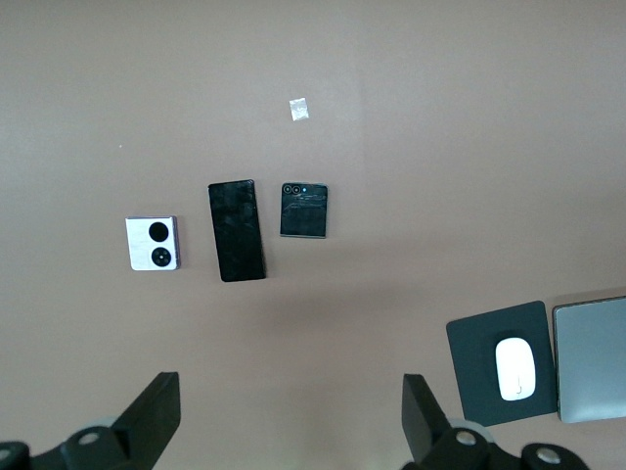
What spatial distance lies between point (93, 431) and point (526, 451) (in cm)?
11.8

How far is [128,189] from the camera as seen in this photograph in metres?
0.595

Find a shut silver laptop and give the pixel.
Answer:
[591,356]

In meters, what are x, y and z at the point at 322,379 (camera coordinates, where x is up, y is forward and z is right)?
(-0.239, 0.645, 0.011)

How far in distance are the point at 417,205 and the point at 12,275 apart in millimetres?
673

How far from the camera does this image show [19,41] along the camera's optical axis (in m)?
0.556

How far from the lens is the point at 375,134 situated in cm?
56.9

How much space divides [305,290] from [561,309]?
1.352 feet

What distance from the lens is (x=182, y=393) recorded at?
0.657m

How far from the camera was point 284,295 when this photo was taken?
620 millimetres

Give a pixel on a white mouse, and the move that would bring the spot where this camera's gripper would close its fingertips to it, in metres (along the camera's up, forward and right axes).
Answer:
(516, 368), offset (-0.148, 0.448, 0.337)

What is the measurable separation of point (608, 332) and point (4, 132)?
100.6 centimetres

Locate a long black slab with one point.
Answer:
(237, 230)

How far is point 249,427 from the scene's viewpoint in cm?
66.6

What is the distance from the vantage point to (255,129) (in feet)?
1.878

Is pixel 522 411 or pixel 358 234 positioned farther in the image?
pixel 522 411

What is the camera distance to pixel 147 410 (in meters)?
0.121

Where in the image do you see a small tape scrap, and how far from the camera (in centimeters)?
(300, 109), 56.5 centimeters

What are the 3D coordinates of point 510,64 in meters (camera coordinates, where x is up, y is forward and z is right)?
(0.253, 0.544, 0.281)

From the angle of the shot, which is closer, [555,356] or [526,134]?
[526,134]
